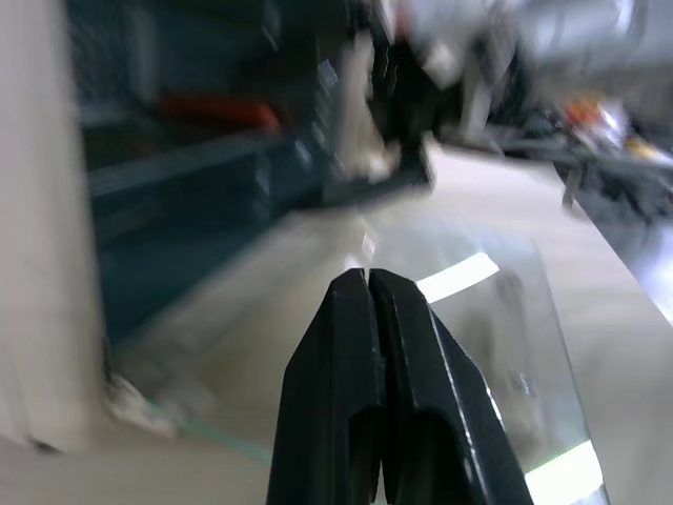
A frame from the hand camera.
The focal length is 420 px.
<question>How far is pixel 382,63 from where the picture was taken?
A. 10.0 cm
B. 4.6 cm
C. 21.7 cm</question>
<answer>C.</answer>
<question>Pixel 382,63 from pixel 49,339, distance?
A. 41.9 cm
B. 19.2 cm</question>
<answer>B.</answer>
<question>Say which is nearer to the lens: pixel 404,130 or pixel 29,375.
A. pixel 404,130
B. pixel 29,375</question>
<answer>B.</answer>
